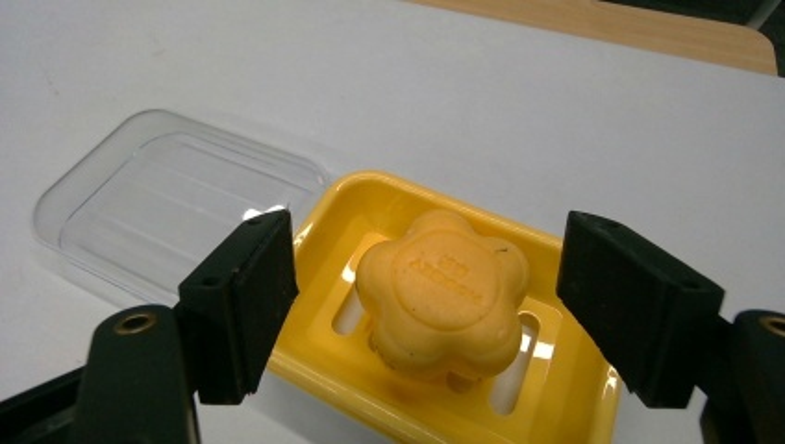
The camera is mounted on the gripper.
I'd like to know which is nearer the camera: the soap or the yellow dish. The soap
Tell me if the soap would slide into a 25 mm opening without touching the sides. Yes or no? No
